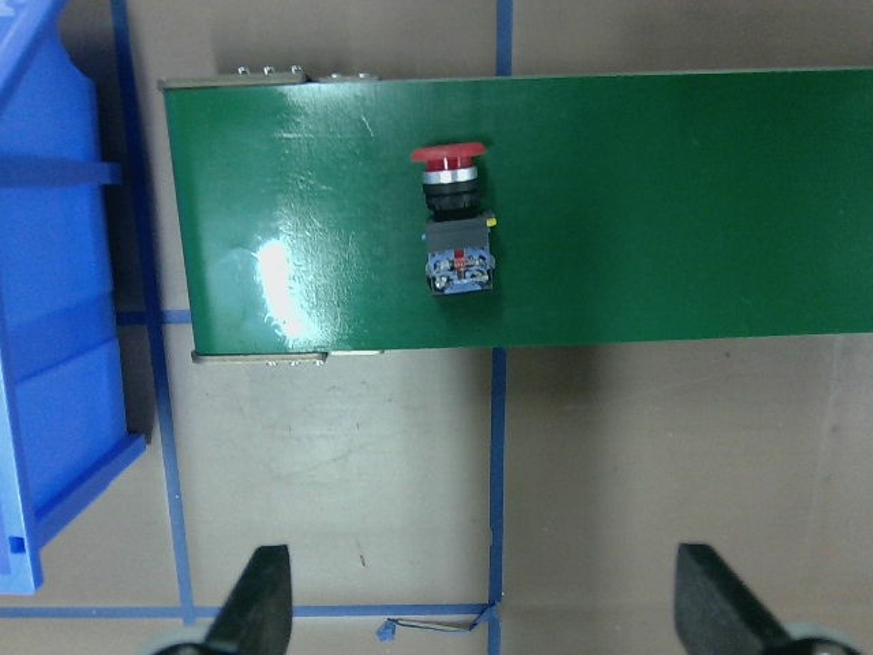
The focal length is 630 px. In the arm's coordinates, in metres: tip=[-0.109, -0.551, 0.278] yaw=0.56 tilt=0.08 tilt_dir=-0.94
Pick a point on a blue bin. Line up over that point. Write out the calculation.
Blue bin: at (68, 444)
Going straight down, the gripper lands at: (458, 332)
Error right in the picture: about -0.235 m
Error up in the picture: about -0.049 m
Picture right, in the arm's axes = (cos(yaw), sin(yaw)) = (cos(0.56), sin(0.56)) = (0.847, 0.531)
Picture up, in the arm's axes = (-sin(yaw), cos(yaw)) = (-0.531, 0.847)
Move = error right * picture right + error up * picture up = -0.235 * (0.847, 0.531) + (-0.049) * (-0.531, 0.847) = (-0.173, -0.166) m
New position = tip + move = (-0.109, -0.551) + (-0.173, -0.166) = (-0.282, -0.717) m
Length of the move = sqrt((-0.173)^2 + (-0.166)^2) = 0.240 m
Lined up to begin with (within 0.02 m)? 0.240 >= 0.02, so no
